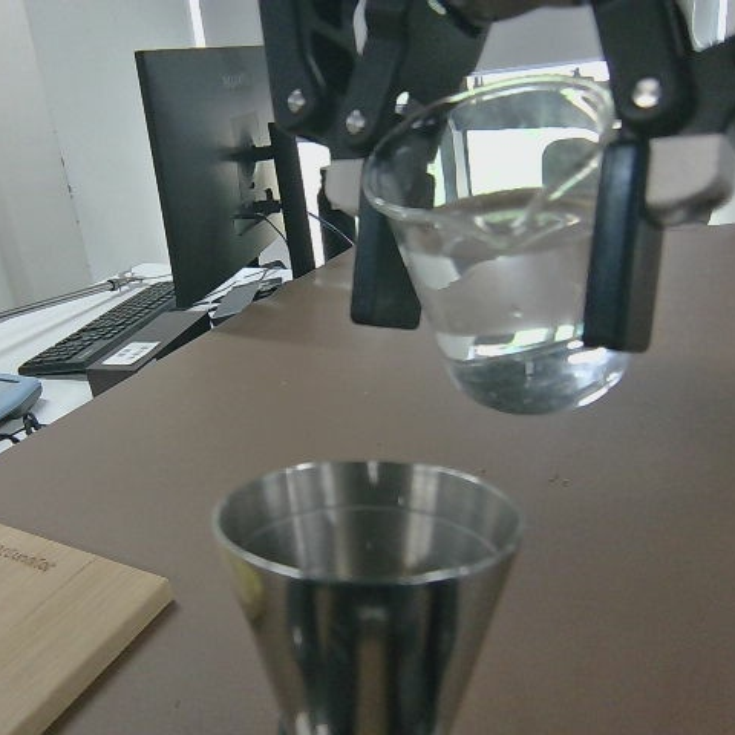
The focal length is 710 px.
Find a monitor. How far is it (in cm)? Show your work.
Location: (227, 169)
Endpoints: (206, 49), (243, 265)
Size in the image = sqrt((243 - 206)^2 + (265 - 49)^2) = 219 px
Physical size: about 31.1 cm
Distance from the camera = focal length * physical size / size in the image = 710 * 31.1 / 219 = 100.8 cm
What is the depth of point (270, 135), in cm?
108.9
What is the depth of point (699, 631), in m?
0.387
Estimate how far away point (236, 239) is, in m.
1.091
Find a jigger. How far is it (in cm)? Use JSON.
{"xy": [400, 601], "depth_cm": 19.4}
